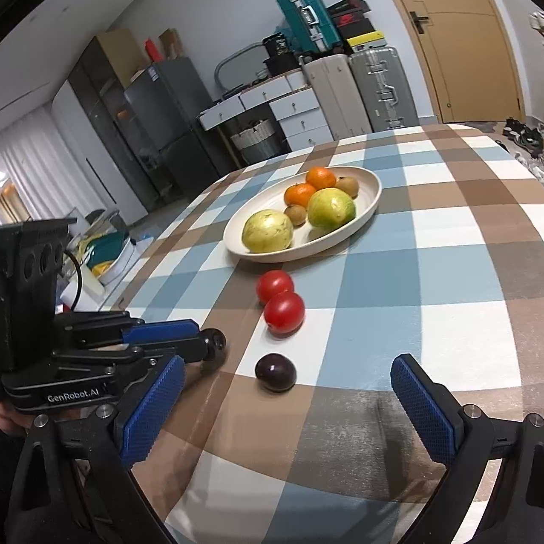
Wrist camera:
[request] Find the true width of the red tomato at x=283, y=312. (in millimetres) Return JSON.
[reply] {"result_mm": 30}
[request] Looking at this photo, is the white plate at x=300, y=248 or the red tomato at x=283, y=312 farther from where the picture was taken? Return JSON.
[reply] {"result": "white plate"}
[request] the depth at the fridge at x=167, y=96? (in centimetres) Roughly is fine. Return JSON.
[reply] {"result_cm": 162}
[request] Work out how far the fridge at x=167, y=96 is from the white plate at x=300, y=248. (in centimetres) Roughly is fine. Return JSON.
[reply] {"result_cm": 234}
